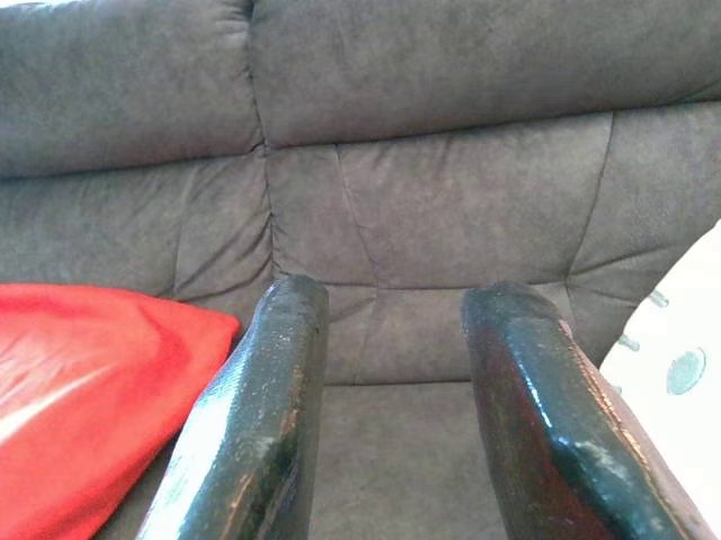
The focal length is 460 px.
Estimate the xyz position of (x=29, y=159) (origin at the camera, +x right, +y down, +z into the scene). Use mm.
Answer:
(-454, -141, 610)

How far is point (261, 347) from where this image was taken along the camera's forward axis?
6.7 centimetres

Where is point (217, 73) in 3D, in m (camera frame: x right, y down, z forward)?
(-0.180, -0.232, 0.552)

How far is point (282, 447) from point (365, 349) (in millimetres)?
539

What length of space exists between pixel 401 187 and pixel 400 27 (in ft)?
0.568

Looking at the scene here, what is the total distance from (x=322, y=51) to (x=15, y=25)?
0.392 metres

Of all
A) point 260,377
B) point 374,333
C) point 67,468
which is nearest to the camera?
point 260,377

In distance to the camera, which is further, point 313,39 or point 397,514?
point 313,39

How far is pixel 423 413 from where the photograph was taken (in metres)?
0.534

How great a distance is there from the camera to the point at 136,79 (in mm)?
555

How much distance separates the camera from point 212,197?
1.983 feet

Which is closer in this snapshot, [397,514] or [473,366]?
[473,366]

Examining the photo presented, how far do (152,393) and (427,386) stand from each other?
326 millimetres

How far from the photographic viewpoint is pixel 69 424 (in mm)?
451

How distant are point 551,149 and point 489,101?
0.091m

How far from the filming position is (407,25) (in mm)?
486

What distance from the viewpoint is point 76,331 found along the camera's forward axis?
0.556 metres

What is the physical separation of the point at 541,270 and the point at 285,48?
0.398m

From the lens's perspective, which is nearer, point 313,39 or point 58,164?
point 313,39

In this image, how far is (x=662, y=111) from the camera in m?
0.505

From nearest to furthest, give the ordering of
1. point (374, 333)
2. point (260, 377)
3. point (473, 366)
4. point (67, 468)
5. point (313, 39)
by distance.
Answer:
point (260, 377) → point (473, 366) → point (67, 468) → point (313, 39) → point (374, 333)

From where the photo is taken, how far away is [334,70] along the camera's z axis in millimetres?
518

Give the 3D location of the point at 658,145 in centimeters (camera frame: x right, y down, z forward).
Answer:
(32.7, -13.2, 50.4)
